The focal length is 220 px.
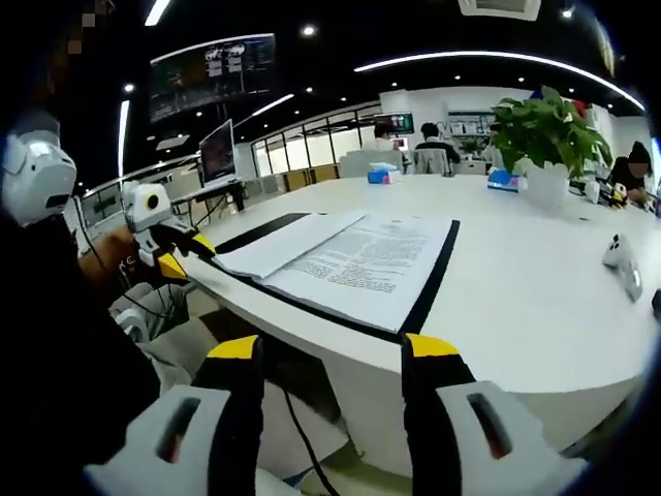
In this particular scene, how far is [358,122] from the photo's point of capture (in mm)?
5104

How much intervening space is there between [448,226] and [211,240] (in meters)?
0.595

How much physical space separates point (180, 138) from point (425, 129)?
548.3cm

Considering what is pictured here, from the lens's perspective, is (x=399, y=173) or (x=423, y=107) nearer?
(x=399, y=173)

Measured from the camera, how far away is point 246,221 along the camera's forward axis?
68.8cm

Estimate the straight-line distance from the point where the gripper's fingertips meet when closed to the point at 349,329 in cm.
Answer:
5.9

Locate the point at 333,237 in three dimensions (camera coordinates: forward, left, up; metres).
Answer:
(0.386, -0.002, 0.014)

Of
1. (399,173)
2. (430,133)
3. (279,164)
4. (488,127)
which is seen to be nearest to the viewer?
(399,173)

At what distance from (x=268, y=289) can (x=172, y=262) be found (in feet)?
0.443

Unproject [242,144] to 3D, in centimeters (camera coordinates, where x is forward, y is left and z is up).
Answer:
(516.7, 246.4, 277.7)

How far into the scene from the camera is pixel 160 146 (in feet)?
12.776

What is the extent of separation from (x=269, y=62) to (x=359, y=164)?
3.014 ft

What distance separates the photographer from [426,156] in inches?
79.60

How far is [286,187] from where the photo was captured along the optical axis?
19.053 feet

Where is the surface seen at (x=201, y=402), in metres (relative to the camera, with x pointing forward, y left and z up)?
(0.048, 0.043, -0.053)

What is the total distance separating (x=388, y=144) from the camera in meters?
2.425

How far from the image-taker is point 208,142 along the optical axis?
812mm

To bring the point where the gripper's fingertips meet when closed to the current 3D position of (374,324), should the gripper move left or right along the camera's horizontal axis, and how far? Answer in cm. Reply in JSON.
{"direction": "right", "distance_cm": 2.5}

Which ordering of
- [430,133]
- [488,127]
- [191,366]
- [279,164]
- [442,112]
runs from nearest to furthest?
[191,366], [430,133], [488,127], [442,112], [279,164]

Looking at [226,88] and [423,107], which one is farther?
[423,107]

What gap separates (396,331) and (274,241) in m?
0.336

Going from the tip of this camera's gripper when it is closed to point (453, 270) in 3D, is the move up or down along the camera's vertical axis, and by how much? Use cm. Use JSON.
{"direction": "up", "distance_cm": 2.5}

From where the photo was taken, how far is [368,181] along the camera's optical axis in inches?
43.10

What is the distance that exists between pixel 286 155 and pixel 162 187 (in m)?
5.867

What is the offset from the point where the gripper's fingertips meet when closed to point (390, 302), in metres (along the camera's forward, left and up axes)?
(0.066, -0.044, 0.002)

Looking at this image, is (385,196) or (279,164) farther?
(279,164)

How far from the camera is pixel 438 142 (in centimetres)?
203.1
